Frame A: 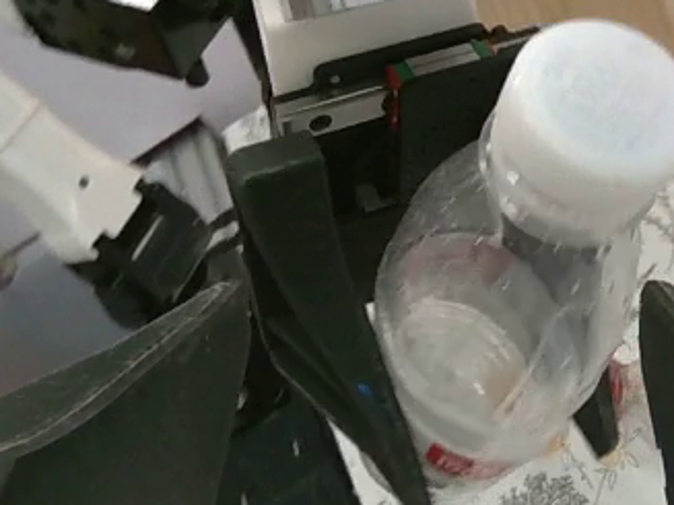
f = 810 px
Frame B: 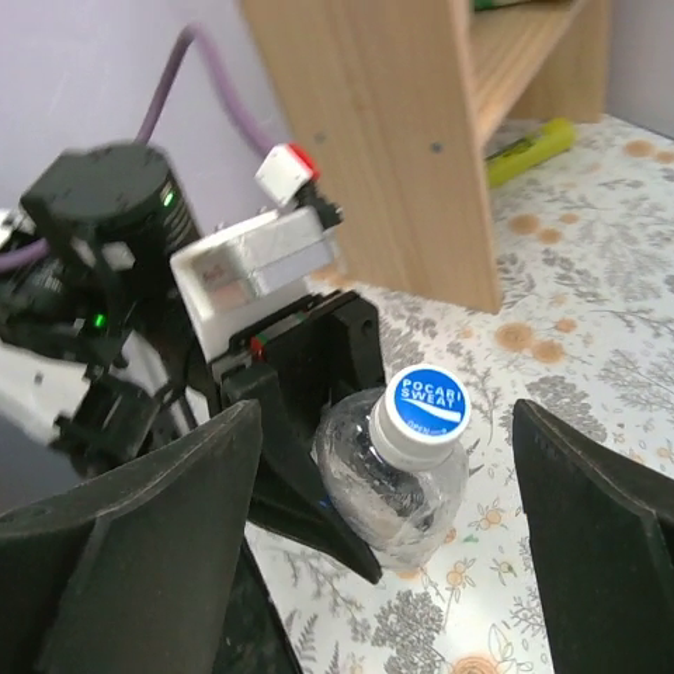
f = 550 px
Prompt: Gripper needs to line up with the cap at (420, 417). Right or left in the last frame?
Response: right

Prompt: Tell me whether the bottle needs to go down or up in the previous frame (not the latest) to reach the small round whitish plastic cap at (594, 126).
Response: up

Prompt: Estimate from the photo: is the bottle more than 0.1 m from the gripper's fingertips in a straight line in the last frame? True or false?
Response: false

